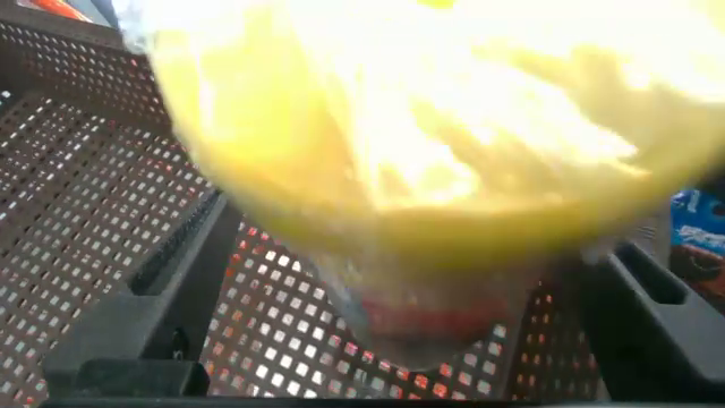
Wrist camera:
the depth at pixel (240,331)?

About 22.7 centimetres.

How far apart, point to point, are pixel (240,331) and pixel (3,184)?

About 24.1 centimetres.

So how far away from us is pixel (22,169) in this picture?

About 29.6 centimetres.

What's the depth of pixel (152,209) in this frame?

About 27.1 centimetres.

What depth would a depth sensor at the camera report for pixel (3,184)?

About 29.1 centimetres.

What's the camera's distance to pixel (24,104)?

About 32.9 centimetres.

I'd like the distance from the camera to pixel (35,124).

About 31.4 centimetres.

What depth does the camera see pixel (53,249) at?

About 26.1 centimetres.

